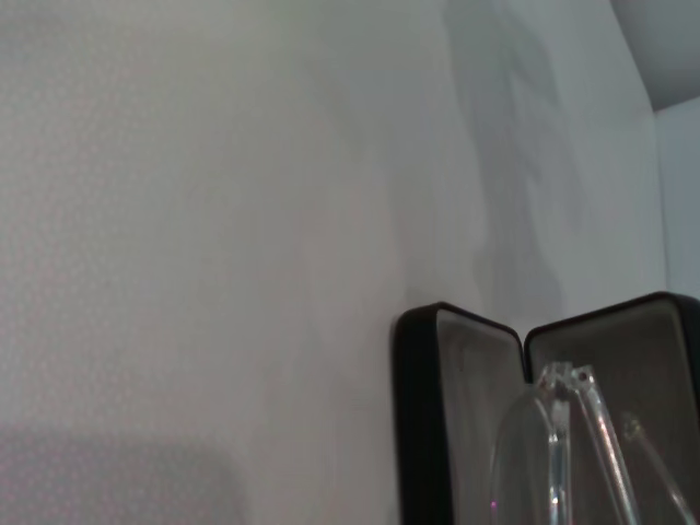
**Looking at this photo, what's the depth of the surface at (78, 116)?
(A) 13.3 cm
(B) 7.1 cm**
A

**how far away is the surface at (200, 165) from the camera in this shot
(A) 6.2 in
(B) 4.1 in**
A

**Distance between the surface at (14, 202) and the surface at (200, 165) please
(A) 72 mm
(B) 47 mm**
B

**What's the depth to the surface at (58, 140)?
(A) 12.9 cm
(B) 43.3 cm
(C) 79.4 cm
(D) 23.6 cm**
A

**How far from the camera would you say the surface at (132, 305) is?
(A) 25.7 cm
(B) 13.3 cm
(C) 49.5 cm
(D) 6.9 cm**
B

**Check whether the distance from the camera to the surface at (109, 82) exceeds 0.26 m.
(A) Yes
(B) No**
B

